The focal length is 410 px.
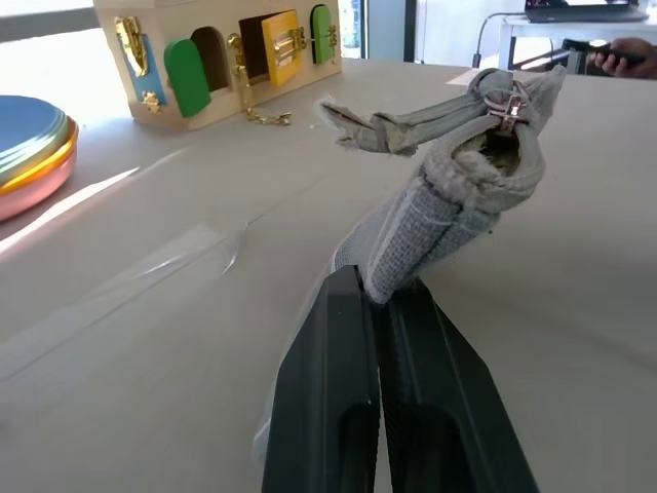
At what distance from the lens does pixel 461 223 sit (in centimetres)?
6.5

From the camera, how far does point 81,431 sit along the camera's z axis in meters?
0.15

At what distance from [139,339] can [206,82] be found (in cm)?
35.2

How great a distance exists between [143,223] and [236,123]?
211 millimetres

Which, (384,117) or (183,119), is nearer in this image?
(384,117)

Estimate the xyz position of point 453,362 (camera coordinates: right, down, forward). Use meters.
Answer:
(0.019, 0.018, 0.063)

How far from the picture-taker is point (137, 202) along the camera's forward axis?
309mm

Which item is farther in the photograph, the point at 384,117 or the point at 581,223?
the point at 581,223

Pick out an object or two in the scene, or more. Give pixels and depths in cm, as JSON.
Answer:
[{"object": "wooden latch-board box", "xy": [221, 52], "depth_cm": 45.0}, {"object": "pouch", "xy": [453, 195], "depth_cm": 6.2}]

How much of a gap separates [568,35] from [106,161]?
1266mm

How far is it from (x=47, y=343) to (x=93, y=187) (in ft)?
0.61

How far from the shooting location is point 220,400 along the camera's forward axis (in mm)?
157

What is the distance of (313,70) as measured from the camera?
0.56m

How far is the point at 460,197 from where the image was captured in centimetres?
6.2

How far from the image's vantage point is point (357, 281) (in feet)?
0.25

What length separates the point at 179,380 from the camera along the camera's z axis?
0.17 m

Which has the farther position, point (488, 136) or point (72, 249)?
point (72, 249)

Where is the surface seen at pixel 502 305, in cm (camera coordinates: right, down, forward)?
(8.1, 2.7, 18.7)
